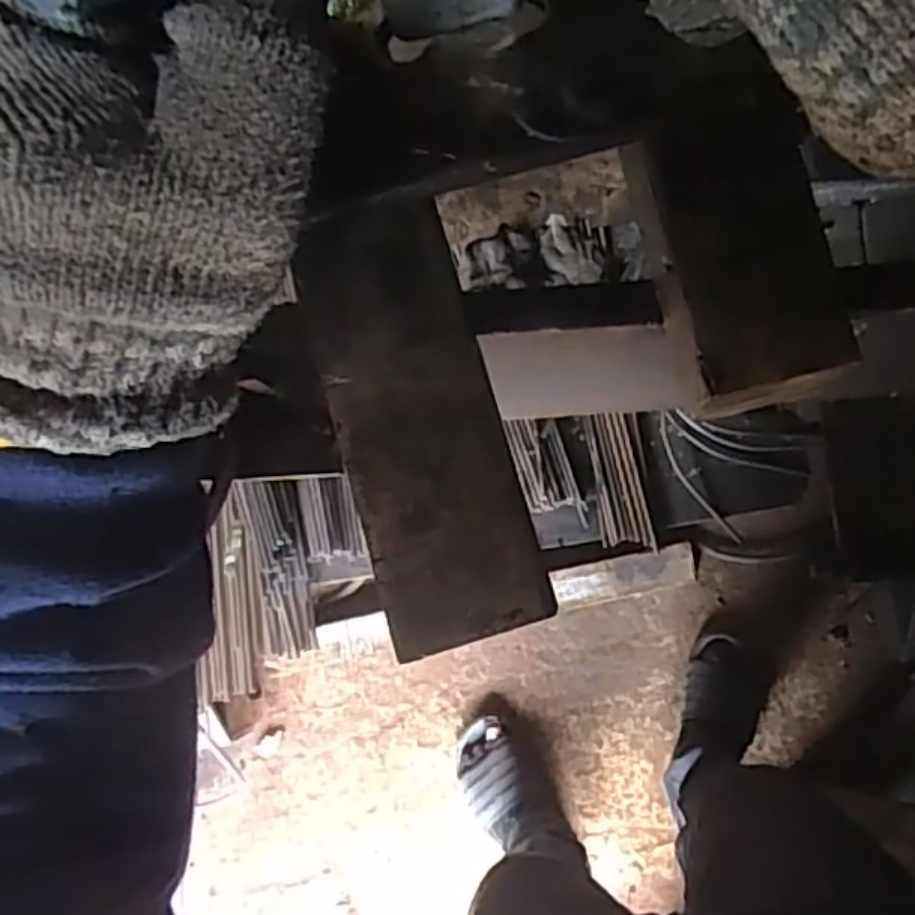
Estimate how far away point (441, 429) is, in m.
0.256
